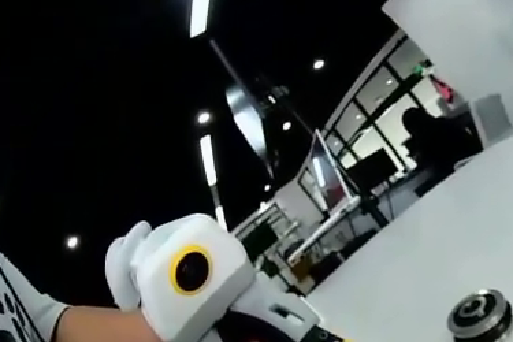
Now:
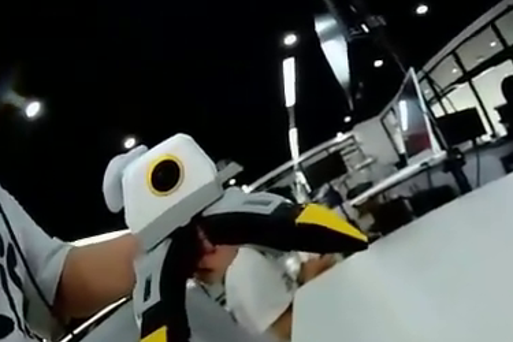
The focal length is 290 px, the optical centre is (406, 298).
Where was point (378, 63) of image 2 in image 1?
[286, 126]
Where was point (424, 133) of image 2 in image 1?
[339, 185]
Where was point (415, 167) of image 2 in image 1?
[336, 215]
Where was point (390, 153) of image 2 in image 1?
[313, 213]
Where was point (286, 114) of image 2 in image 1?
[210, 193]
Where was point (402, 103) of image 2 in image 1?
[315, 160]
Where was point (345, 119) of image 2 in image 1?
[265, 188]
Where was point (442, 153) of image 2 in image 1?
[356, 197]
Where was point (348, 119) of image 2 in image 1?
[268, 188]
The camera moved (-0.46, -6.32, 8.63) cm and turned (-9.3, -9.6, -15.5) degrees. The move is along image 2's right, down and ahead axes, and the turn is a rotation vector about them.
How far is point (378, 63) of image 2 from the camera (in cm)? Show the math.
In image 1: (286, 126)
Lens distortion: too large to triangulate
Depth ≈ 298.4 cm
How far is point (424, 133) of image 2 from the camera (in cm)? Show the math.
In image 1: (339, 185)
Lens distortion: too large to triangulate
Depth ≈ 65.6 cm
